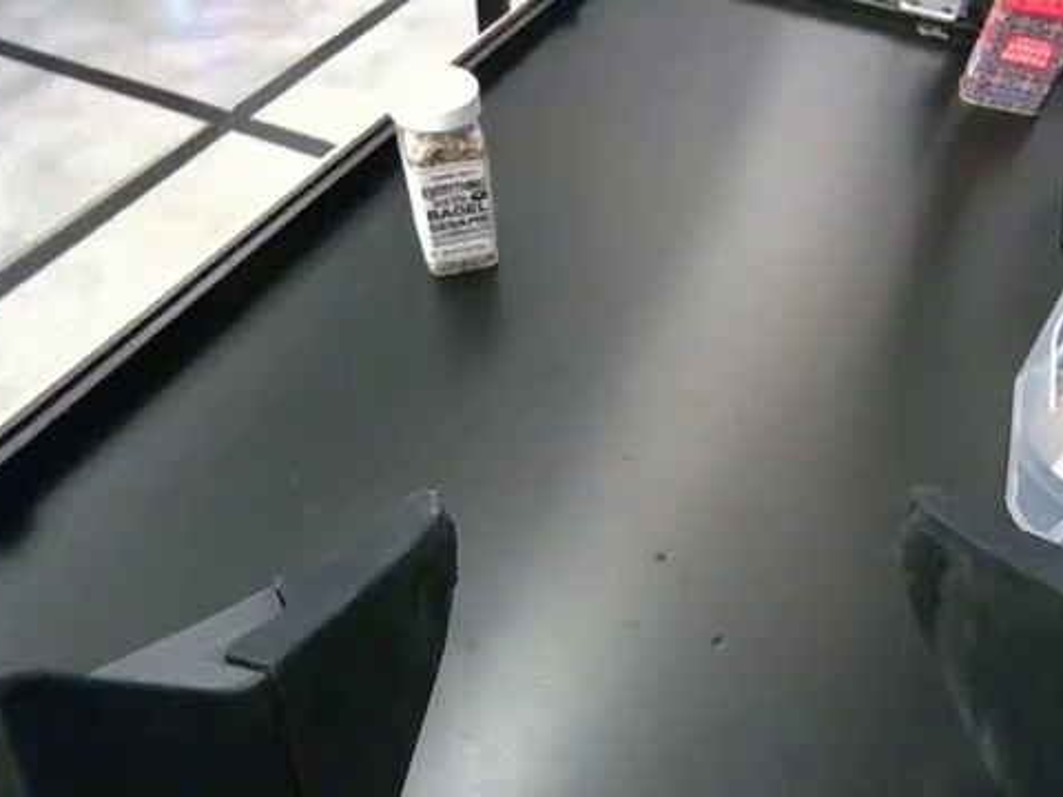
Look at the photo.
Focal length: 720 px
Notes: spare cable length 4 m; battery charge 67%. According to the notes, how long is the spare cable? 4 m
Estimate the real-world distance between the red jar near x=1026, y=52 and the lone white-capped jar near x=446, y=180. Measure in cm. 46.3 cm
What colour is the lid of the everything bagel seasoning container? White
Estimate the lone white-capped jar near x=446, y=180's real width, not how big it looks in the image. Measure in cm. 4.4 cm
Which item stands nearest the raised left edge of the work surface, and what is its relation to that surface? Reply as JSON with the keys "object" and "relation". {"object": "seasoning bottle", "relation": "on the work surface"}
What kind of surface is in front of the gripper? It is a smooth, dark, slightly shiny flat surface.
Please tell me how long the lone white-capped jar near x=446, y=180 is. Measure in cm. 11.2 cm
